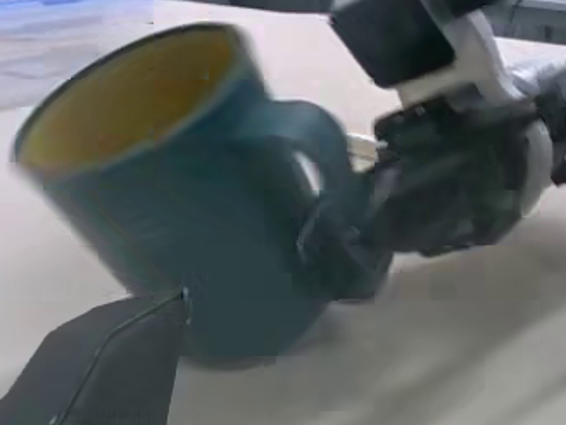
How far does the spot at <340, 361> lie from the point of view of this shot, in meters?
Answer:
Its depth is about 0.275 m.
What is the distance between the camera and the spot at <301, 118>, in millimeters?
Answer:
Around 235 mm.
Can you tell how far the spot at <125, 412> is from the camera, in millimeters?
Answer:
Estimated at 77 mm.
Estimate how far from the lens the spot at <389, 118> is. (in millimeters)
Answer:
Somewhere near 280 mm.
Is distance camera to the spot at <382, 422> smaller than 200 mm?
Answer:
no
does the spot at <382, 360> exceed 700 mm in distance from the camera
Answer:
no
